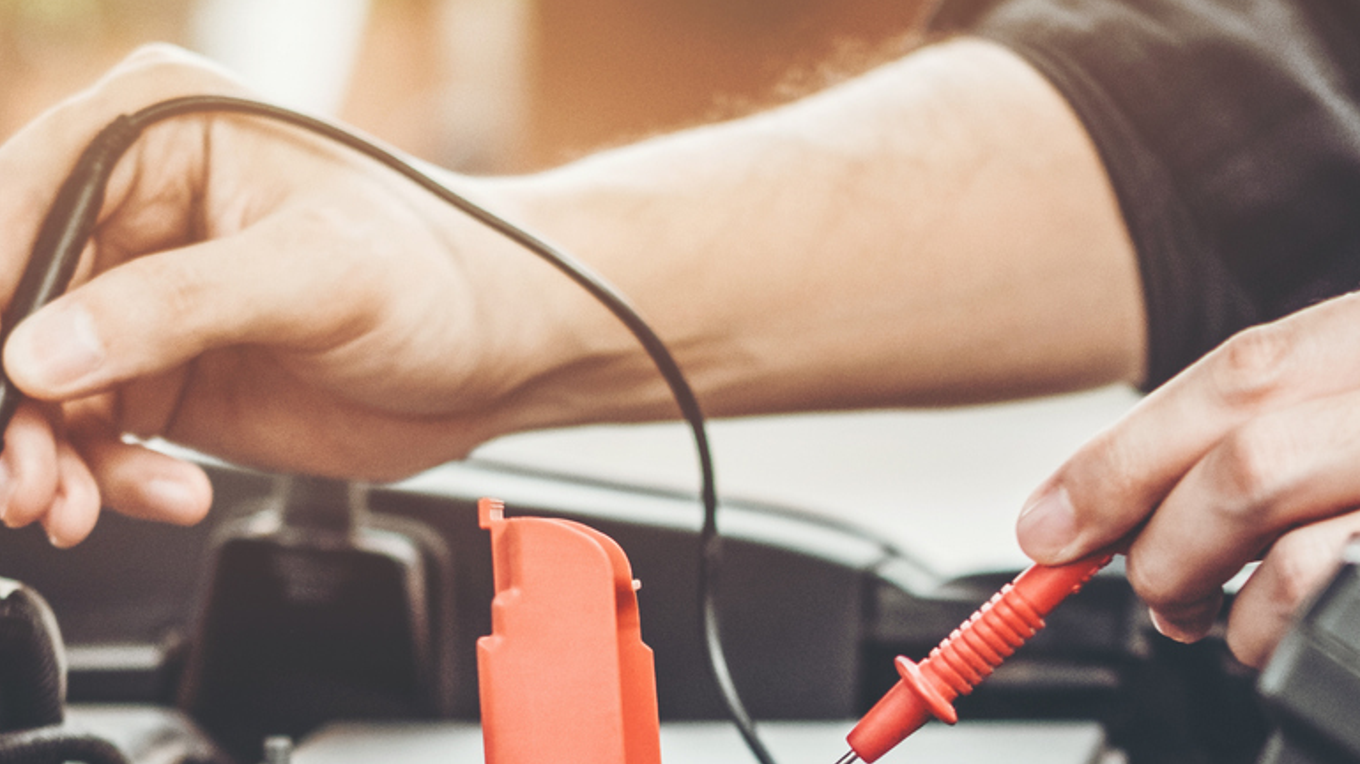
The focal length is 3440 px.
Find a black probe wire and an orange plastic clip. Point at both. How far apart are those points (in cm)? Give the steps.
Black probe wire: at (591, 285), depth ≈ 65.2 cm
Orange plastic clip: at (588, 736), depth ≈ 53.4 cm
Offset in the image plane ≈ 8.6 cm
Depth offset = 65.2 − 53.4 = 11.8 cm
Straight-line distance = √(offset in the image plane² + depth offset²) = √(8.6² + 11.8²) = 14.6 cm
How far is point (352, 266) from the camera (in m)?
0.683
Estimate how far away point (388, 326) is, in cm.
69.6
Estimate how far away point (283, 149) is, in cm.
69.4
